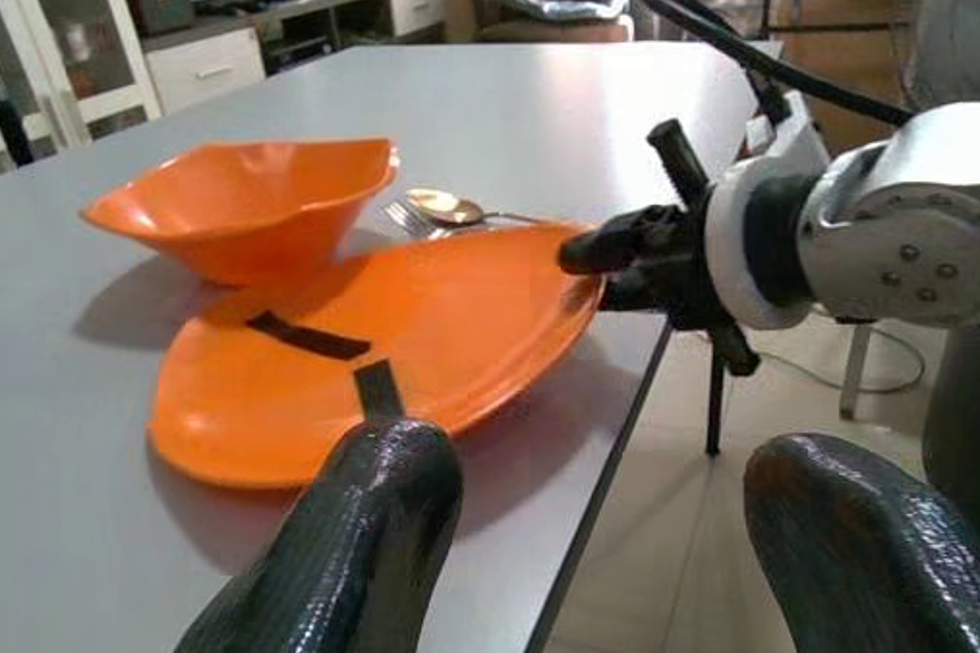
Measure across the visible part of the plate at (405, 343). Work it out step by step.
Real size ≈ 20.6 cm
Opposite edges: (149, 429), (596, 280)
Apparent size = √((596 - 149)² + (429 - 280)²) = 471 px
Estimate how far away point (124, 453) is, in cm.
33.9
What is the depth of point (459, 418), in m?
0.316
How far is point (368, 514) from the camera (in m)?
0.073
